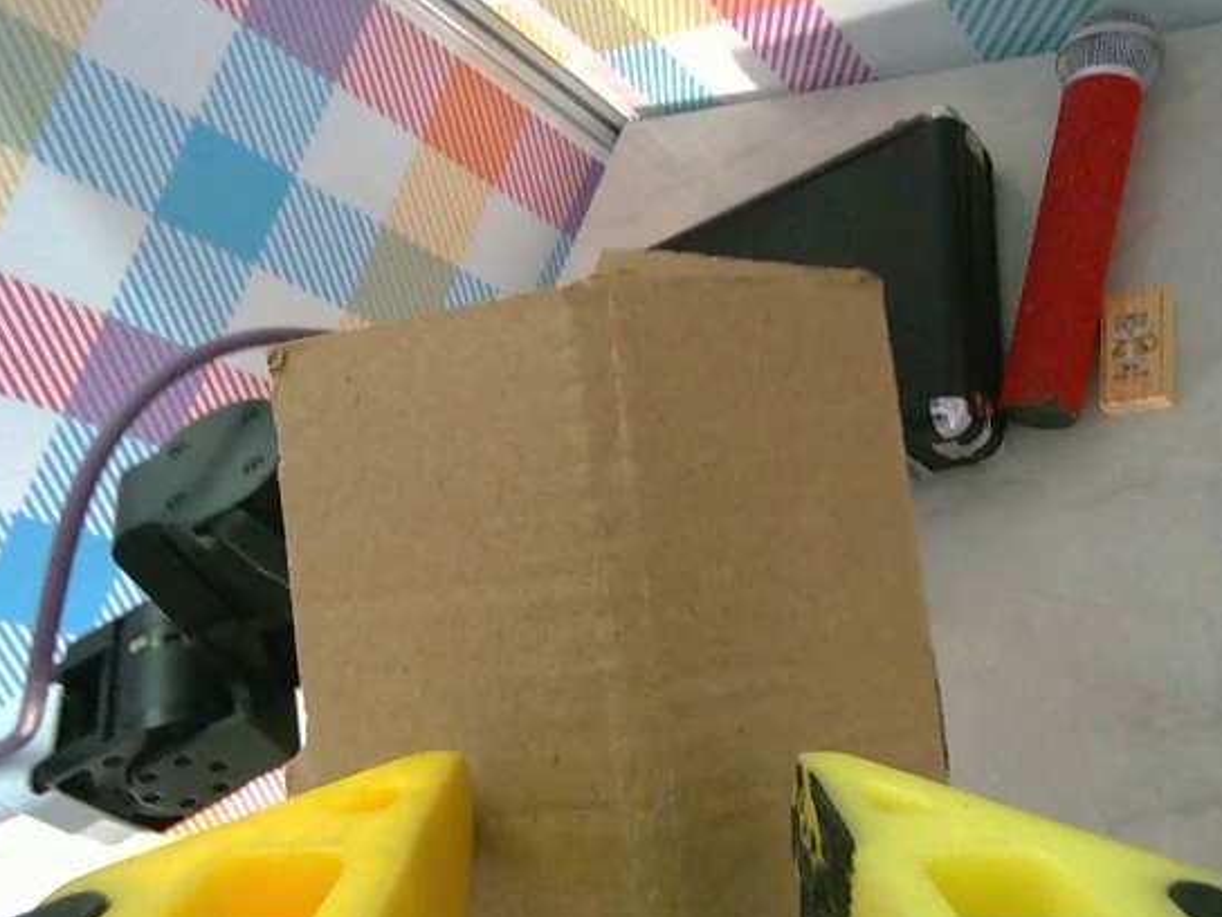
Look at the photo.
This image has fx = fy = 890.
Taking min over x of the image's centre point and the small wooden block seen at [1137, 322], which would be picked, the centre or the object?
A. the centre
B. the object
A.
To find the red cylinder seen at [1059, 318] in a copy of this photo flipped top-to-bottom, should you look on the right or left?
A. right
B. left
A.
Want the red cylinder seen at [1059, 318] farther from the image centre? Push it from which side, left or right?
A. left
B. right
A.
